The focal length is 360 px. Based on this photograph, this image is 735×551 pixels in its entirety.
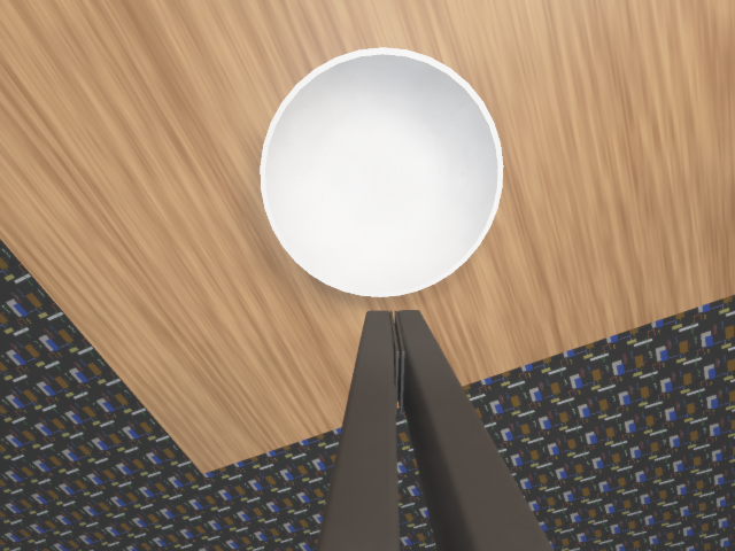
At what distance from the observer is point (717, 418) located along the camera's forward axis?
1.547 meters

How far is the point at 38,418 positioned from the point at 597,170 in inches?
85.23

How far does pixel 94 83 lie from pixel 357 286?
21.1cm

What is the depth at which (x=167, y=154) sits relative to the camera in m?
0.243

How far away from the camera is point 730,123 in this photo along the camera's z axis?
0.235 m

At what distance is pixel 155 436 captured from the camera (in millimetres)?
1588

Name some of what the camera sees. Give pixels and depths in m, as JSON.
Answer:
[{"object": "bowl", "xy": [381, 172], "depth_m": 0.243}]

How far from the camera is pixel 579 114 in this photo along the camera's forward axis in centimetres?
23.3

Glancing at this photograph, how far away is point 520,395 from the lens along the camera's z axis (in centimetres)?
150.0

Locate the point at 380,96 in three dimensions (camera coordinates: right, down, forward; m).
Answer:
(0.008, -0.109, 0.218)

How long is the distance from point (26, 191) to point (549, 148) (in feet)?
1.196

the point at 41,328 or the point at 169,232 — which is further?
the point at 41,328

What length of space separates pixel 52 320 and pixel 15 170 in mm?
1494

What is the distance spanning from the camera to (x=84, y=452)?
1.625m

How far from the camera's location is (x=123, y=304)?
11.28 inches

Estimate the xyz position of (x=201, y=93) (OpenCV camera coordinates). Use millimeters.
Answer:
(-106, -117, 229)

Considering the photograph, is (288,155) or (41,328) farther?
(41,328)

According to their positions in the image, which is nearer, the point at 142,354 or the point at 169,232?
the point at 169,232
